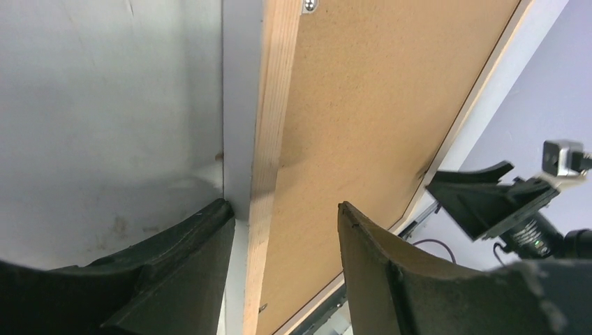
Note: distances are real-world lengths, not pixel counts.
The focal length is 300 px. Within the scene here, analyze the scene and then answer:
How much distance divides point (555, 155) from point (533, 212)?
0.083 m

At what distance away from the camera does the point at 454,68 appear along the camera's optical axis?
27.8 cm

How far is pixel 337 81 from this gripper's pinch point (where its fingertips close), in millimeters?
69

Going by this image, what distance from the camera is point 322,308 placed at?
0.483 m

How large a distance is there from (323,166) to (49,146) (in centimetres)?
14.1

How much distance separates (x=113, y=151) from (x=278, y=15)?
6.8 centimetres

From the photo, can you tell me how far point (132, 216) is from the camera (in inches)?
4.64

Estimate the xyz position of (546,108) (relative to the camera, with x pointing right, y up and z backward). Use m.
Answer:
(0.536, 0.134, -0.635)

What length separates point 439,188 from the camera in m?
0.369

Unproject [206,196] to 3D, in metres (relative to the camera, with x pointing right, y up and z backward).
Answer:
(-0.041, -0.012, -0.142)

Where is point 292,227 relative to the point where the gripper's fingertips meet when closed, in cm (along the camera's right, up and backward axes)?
(0.4, -2.1, -5.9)

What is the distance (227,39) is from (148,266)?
0.246ft

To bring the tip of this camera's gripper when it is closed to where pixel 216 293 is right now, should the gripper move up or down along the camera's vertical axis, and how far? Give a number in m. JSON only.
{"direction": "down", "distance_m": 0.031}

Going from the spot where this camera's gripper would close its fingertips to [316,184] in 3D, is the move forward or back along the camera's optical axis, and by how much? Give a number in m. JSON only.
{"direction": "forward", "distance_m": 0.051}

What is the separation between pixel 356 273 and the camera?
10.2 cm

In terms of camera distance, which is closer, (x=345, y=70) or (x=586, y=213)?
(x=345, y=70)

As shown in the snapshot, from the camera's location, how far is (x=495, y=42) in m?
0.328

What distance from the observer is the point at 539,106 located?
0.641m

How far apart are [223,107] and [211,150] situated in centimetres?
2.0

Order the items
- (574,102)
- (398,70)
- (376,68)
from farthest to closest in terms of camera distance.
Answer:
(574,102), (398,70), (376,68)

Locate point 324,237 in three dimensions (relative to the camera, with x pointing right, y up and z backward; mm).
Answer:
(27, -59, -270)

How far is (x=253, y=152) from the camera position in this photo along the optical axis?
0.120 metres

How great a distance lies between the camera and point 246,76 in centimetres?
10.4

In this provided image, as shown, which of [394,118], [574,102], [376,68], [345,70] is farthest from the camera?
[574,102]

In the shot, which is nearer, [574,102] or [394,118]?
[394,118]

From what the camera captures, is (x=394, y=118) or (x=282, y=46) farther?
(x=394, y=118)

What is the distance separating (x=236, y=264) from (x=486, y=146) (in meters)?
0.769
